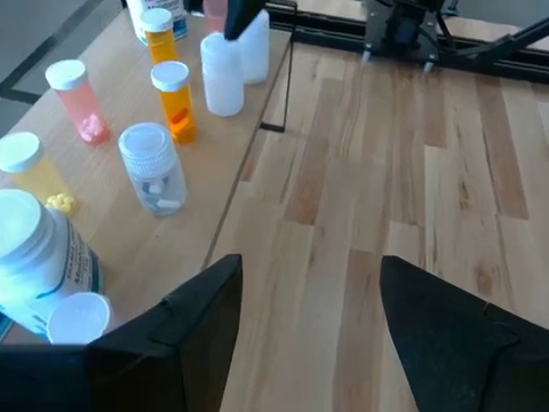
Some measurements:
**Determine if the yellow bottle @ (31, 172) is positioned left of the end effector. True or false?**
true

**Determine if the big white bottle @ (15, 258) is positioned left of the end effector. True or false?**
true

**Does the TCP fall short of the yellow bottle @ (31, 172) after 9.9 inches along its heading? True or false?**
false

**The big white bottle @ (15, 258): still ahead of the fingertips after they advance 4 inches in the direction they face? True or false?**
false

